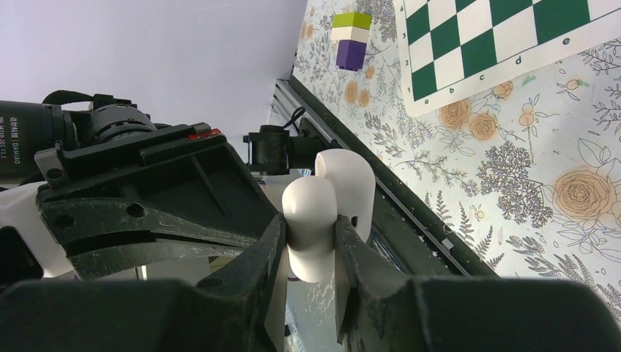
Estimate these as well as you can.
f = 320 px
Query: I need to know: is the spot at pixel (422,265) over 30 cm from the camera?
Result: yes
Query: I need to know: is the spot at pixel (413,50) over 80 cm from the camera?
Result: no
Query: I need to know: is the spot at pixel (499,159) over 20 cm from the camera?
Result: yes
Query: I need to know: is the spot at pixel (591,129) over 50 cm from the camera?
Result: no
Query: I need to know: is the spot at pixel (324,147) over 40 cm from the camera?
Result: yes
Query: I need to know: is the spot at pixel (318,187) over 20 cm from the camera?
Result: no
